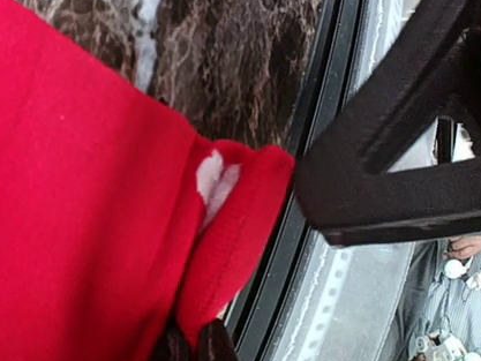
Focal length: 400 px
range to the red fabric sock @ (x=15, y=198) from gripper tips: 60mm.
